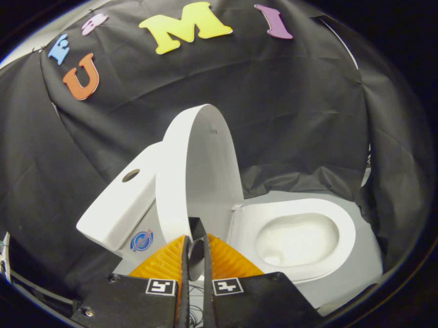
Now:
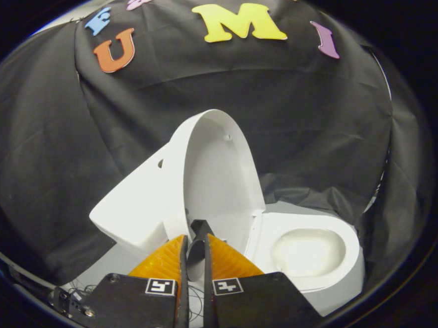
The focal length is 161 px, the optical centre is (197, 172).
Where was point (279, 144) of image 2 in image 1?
[254, 136]
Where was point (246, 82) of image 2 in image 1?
[205, 85]
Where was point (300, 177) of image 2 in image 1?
[285, 164]
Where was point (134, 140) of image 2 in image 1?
[119, 159]
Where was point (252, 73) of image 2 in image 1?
[208, 75]
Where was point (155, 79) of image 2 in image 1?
[123, 99]
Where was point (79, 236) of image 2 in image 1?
[89, 255]
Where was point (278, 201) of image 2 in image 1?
[269, 191]
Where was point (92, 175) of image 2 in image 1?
[89, 197]
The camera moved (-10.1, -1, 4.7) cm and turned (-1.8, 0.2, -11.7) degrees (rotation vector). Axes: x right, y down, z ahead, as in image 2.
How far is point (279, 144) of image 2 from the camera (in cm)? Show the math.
Match in image 1: (254, 136)
Lens distortion: too large to triangulate
Estimated depth ≈ 86.8 cm
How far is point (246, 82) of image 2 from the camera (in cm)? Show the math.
Match in image 1: (205, 85)
Lens distortion: too large to triangulate
Estimated depth ≈ 66.0 cm
